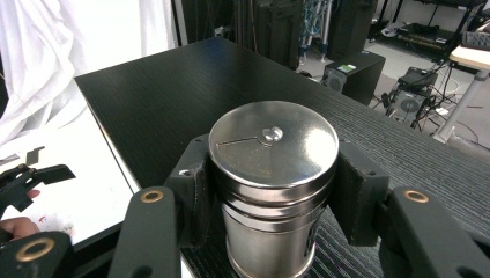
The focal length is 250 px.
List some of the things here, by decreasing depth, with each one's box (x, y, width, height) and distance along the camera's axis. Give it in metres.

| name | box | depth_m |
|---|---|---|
| black electronic device | [396, 23, 58, 29] | 2.290 |
| black metal rack | [392, 0, 92, 57] | 2.279 |
| black electronic device | [327, 0, 51, 61] | 2.066 |
| black electronic device | [322, 51, 64, 54] | 1.485 |
| black electronic device | [389, 90, 40, 37] | 1.350 |
| white curtain | [0, 0, 176, 160] | 1.348 |
| black electronic device | [398, 67, 40, 30] | 1.300 |
| white table | [2, 109, 137, 135] | 0.422 |

